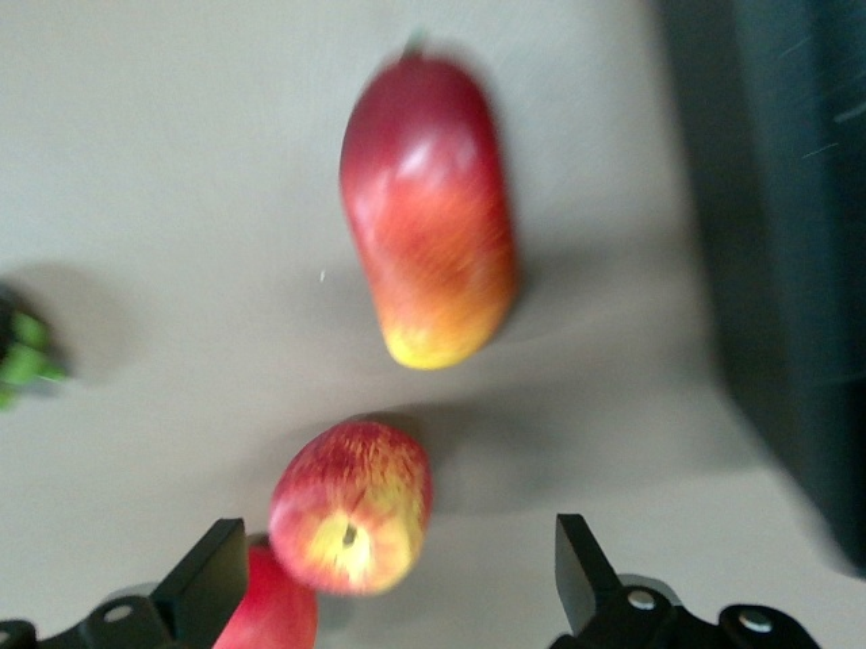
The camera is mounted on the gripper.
(1) Is my end effector aligned on the small red-and-yellow apple inside 1 centimeter?
Solution: no
(2) Vertically, in the gripper's view, how far is the plain red fruit from the jaws' center line? Answer in cm.
Solution: down 8.6 centimeters
(3) Would a move to the left bring the gripper in line with the plain red fruit?
Solution: yes
(4) What's the distance from my viewpoint to the small red-and-yellow apple? Answer in cm.
Solution: 21.4 centimeters
(5) What is the depth gap between the gripper fingertips and the plain red fruit, along the approach direction only? Answer in cm.
Solution: 8.4 centimeters
